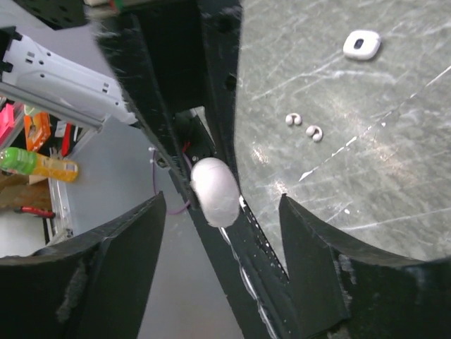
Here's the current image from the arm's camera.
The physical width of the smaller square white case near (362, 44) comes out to 54 mm.
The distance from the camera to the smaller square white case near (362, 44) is 440 mm.
